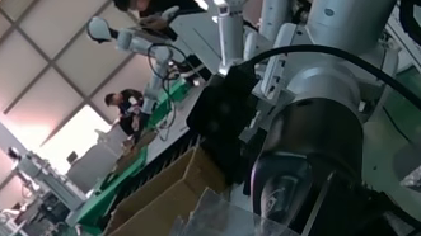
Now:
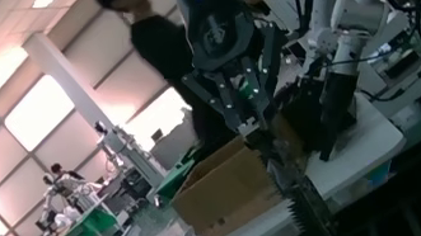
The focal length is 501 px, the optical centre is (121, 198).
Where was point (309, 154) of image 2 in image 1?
[231, 186]
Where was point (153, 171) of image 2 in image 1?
[71, 195]
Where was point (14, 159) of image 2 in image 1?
out of view
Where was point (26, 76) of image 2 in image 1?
out of view
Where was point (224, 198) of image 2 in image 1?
out of view
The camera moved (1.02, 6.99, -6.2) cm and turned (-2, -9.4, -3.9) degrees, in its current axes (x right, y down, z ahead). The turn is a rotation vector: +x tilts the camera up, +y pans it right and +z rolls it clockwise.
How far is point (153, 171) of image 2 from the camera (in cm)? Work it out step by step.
Match in image 1: (71, 195)
Lens distortion: small
Without the rotation = (71, 195) rotated by (2, 9.4, 3.9) degrees = (154, 177)
Parallax in y = 177 - 171 = 6 px, too small to triangulate
Estimated depth ≈ 713.2 cm
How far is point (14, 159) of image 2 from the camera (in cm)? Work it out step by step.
Match in image 1: out of view, so can't triangulate
Estimated depth ≈ 802.6 cm
